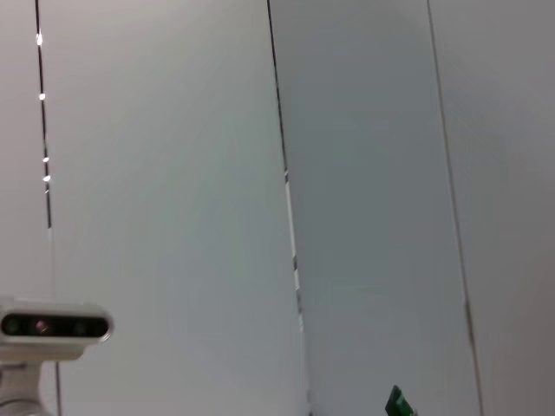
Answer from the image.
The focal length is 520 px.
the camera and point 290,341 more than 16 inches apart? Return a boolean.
true

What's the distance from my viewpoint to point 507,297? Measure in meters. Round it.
Looks like 0.55 meters.

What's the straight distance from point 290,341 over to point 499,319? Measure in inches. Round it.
18 inches

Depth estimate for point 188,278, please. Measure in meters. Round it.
The depth is 0.87 meters.

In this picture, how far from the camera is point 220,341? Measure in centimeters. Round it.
About 88 centimeters.

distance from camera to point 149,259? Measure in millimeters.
Depth: 844 millimeters.

